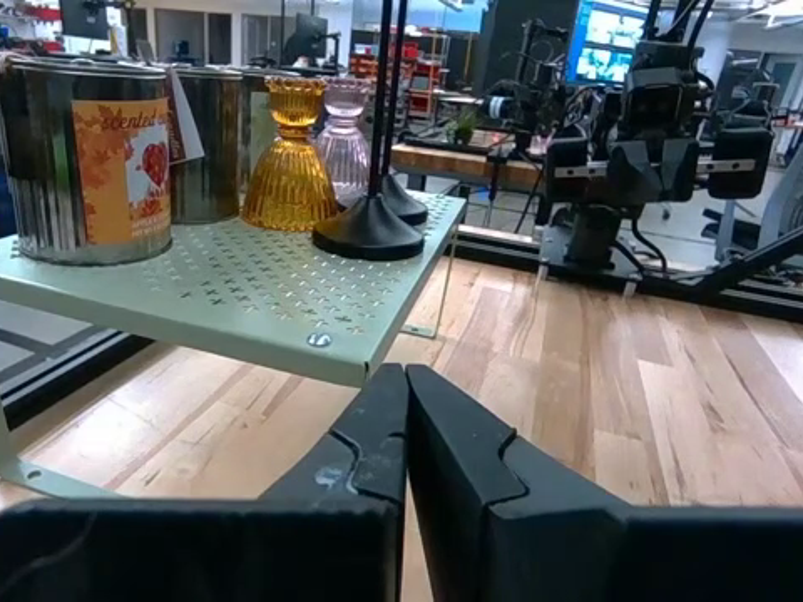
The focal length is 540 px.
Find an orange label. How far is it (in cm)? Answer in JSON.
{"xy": [119, 126], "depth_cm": 24.7}
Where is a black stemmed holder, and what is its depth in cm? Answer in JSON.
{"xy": [368, 233], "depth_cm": 30.7}
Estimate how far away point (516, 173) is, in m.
1.47
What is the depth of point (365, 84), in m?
0.42
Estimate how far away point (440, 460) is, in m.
0.07
